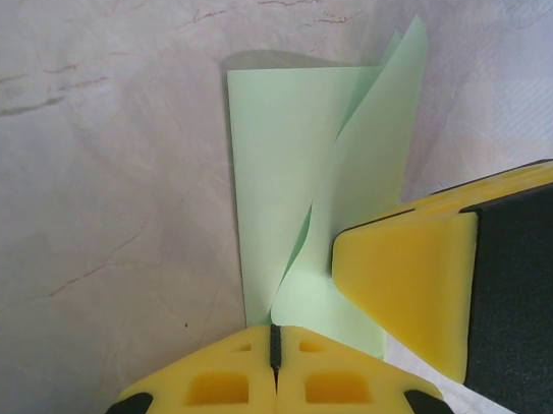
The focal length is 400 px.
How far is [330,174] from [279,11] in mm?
41

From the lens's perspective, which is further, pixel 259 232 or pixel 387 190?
pixel 387 190

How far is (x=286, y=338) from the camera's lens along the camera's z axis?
3.24 inches

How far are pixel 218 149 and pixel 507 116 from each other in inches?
6.87

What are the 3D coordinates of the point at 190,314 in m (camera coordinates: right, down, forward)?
(-0.017, 0.022, 0.080)

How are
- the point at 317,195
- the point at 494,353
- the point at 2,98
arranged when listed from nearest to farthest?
the point at 2,98, the point at 494,353, the point at 317,195

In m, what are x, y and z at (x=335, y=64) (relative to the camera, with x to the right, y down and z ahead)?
(0.015, -0.036, 0.101)

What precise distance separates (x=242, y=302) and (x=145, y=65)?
0.053 meters

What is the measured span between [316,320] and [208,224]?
1.76 inches

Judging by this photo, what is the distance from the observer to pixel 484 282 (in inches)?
2.95

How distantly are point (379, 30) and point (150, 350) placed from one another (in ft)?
0.329

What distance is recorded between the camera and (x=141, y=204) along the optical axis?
7.0 centimetres

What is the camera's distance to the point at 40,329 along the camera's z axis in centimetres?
6.1

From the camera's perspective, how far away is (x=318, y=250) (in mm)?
104

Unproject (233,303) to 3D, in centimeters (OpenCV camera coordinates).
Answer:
(-0.9, 2.1, 8.8)

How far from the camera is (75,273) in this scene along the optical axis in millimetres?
63

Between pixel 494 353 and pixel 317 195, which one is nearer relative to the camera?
pixel 494 353

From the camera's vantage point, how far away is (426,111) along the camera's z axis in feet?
0.449

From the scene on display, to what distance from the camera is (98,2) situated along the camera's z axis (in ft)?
0.197

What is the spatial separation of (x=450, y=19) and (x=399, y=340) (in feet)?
0.377

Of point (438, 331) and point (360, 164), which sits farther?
point (360, 164)

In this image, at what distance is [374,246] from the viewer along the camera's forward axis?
9.3cm

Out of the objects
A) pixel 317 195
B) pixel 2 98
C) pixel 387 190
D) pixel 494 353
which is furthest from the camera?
pixel 387 190
